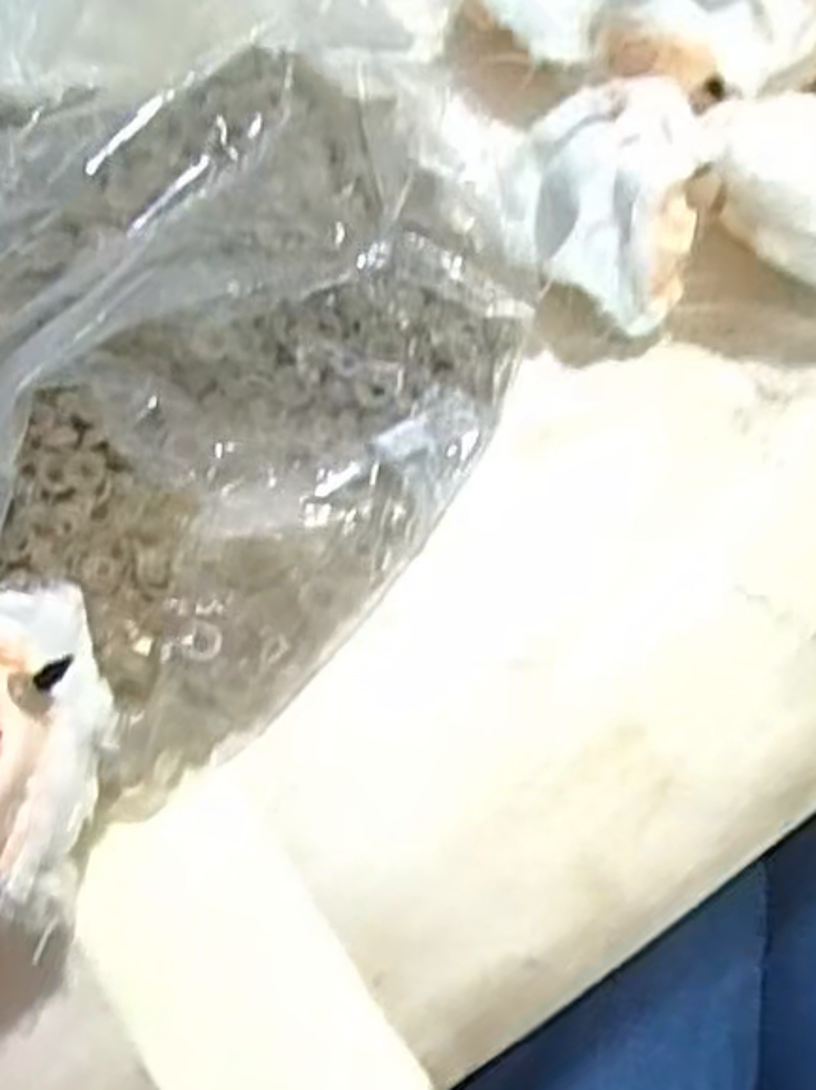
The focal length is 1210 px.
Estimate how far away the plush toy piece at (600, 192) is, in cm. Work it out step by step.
Endpoints: (628, 77), (629, 338)
Physical span ~ 6.0 cm
Apparent span = sqrt((629 - 628)**2 + (338 - 77)**2) = 261 px
Depth = focal length * physical span / apparent span = 1210 * 6.0 / 261 = 27.8 cm
